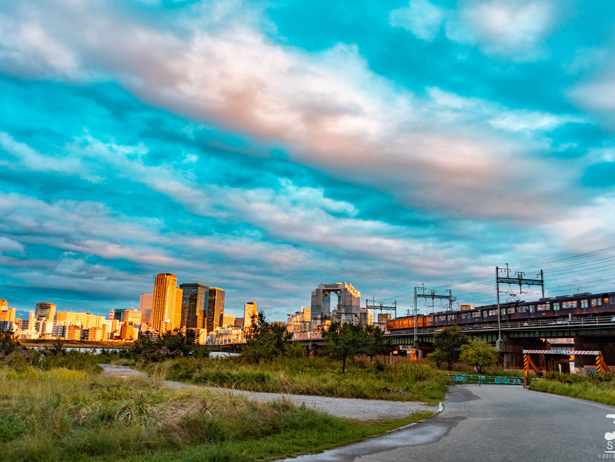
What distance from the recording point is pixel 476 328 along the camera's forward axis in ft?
219

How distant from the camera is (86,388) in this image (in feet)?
47.4

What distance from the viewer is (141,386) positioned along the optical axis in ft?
48.6

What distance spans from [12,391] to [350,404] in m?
12.3

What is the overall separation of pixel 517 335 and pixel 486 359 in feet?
53.2

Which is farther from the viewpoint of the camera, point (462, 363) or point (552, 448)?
point (462, 363)

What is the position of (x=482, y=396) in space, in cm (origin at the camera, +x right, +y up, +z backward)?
(961, -905, -2411)

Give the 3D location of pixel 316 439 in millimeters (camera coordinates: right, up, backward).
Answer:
(220, -5019, -10754)

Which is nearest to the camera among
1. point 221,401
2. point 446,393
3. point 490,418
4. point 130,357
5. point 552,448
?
point 552,448

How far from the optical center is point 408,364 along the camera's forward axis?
39.5 meters

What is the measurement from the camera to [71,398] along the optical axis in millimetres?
12010

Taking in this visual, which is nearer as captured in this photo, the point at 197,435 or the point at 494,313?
the point at 197,435

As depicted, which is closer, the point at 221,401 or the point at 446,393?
the point at 221,401

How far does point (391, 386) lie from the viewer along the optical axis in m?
24.8

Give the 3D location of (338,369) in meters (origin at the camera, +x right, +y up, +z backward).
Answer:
(2.61, -11.47, -36.80)

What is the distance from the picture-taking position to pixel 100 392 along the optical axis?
1279 centimetres

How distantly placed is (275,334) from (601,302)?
38868 millimetres

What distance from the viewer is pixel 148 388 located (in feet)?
46.7

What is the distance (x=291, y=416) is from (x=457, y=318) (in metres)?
69.7

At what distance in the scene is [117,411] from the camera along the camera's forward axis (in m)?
11.0

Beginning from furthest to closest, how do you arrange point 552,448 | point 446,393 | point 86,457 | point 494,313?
point 494,313
point 446,393
point 552,448
point 86,457

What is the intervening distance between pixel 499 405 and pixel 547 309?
45.8 m

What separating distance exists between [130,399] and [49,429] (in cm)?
248
